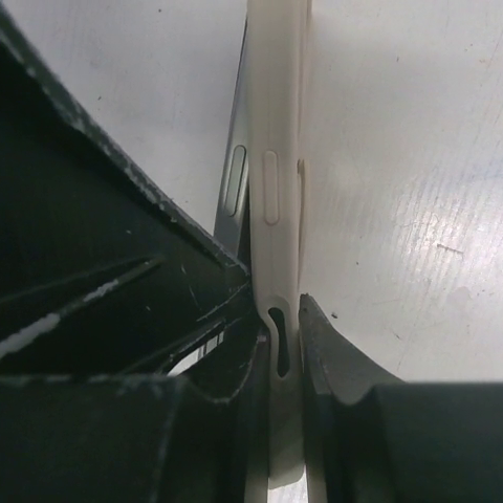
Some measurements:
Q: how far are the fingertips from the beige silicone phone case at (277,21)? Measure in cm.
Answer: 9.1
